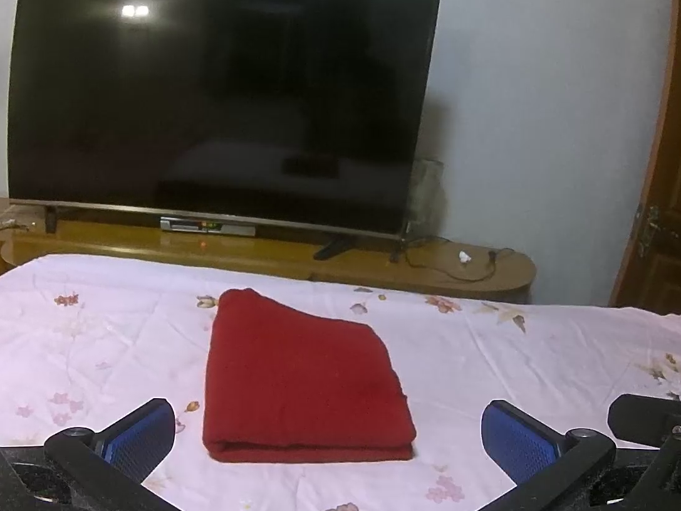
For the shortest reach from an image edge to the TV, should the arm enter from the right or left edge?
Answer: left
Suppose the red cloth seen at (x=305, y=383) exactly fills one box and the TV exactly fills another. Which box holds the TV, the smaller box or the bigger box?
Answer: the bigger box
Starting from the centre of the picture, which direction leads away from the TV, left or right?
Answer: right
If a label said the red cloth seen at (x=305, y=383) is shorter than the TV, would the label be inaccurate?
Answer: no
